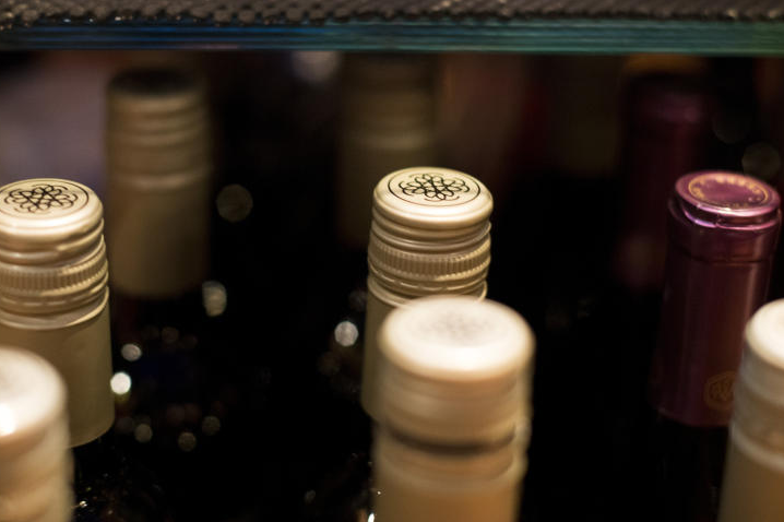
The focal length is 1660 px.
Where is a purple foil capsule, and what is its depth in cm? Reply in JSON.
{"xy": [712, 289], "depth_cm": 41.5}
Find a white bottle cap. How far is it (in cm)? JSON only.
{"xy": [52, 289], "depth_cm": 39.0}
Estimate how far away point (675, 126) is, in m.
0.487
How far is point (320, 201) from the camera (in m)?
0.590
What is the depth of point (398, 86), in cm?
48.5
